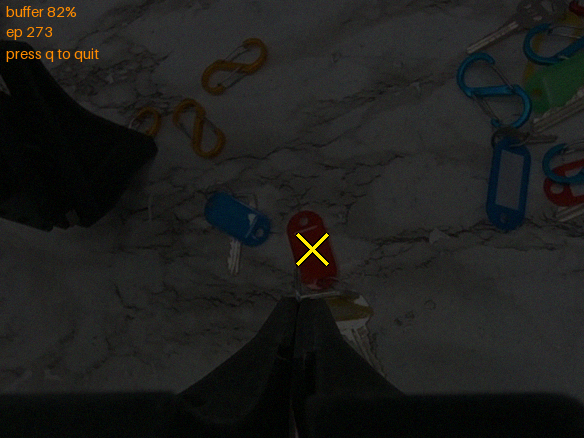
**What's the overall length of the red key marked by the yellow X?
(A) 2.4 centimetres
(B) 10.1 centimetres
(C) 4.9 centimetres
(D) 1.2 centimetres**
C

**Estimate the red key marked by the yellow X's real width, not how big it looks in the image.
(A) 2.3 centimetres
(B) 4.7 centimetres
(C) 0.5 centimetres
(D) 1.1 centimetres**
A

